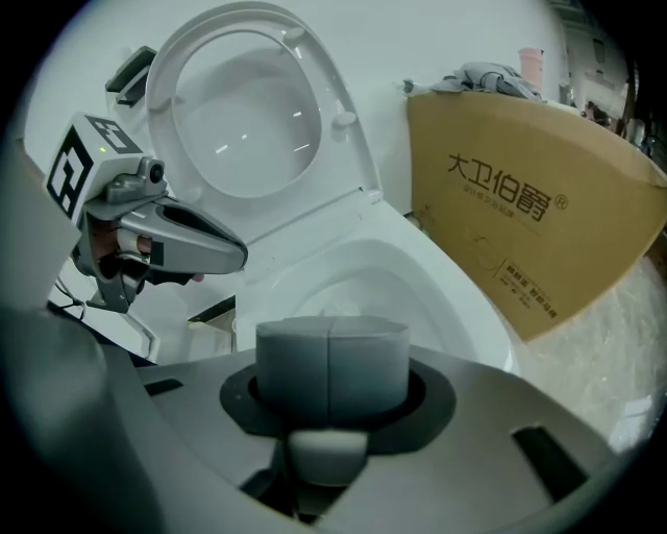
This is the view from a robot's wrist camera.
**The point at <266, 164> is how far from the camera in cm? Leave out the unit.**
25

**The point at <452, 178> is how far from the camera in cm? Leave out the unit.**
45

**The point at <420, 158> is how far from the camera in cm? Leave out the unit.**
54

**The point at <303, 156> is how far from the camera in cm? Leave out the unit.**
25

